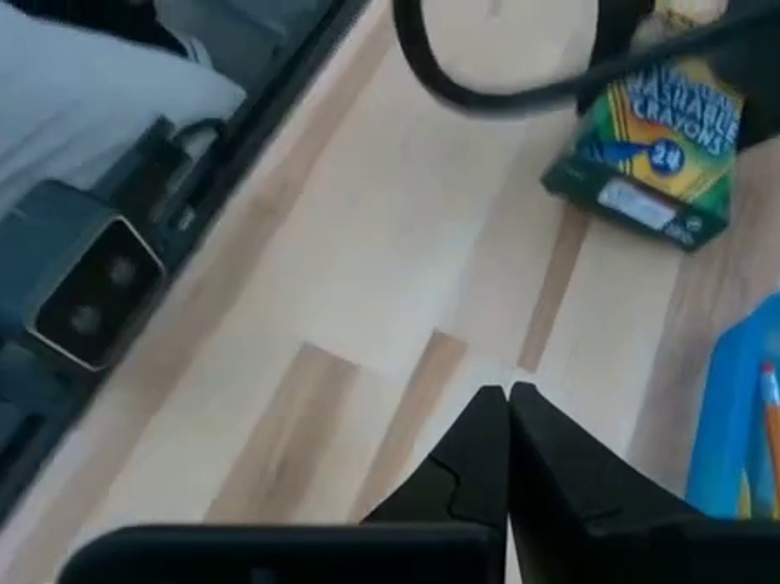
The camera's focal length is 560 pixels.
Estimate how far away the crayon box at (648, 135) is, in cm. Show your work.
Physical size ≈ 6.5 cm
Edge pixels: (587, 110), (733, 171)
Apparent size = √((733 - 587)² + (171 - 110)²) = 158 px
Distance from the camera = focal length · physical size / apparent size = 560 · 6.5 / 158 = 23.0 cm
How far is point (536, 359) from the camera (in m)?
0.223
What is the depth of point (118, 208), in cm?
16.9
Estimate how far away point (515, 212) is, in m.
0.246
